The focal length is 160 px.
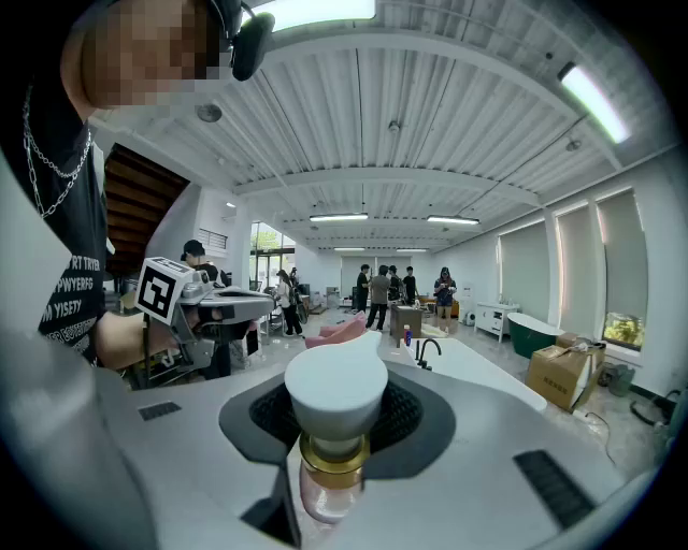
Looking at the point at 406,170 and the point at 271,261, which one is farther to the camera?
the point at 271,261

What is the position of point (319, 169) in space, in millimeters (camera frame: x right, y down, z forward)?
(-324, -1607, 2104)

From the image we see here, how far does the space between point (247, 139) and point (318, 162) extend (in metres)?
1.02

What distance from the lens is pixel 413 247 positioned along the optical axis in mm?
5450

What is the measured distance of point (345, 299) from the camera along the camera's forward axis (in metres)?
6.14

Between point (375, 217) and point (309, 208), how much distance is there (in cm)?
167.7

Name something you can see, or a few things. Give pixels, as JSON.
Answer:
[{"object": "bottle", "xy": [332, 424]}]

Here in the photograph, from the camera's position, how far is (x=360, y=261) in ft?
19.84

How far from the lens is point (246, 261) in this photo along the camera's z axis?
2676 mm

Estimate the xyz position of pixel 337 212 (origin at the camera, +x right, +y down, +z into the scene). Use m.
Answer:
(-0.115, -1.568, 3.663)

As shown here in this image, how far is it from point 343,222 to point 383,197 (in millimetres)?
1513

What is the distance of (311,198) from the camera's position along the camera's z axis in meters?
2.97

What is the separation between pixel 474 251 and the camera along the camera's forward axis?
4233 mm

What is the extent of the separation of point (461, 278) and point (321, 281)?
16.806 feet

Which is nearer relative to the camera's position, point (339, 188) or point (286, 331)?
point (339, 188)

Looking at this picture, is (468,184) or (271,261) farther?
(271,261)

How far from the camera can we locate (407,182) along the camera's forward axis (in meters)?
2.00

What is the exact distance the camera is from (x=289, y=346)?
2.94m
